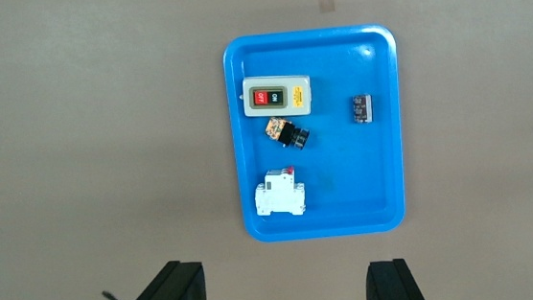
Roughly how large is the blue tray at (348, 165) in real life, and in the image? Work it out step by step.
True size ~ 33.1 cm
Edges: (307, 31), (327, 236)
Apparent size = sqrt((327 - 307)**2 + (236 - 31)**2) = 206 px
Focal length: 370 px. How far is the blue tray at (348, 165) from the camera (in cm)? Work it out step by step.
Distance from the camera = focal length * true size / apparent size = 370 * 33.1 / 206 = 59.5 cm
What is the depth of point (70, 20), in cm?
58.3
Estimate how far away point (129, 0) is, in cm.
57.7
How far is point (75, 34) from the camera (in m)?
0.586
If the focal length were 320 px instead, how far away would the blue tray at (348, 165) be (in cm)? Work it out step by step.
Distance from the camera = focal length * true size / apparent size = 320 * 33.1 / 206 = 51.4 cm
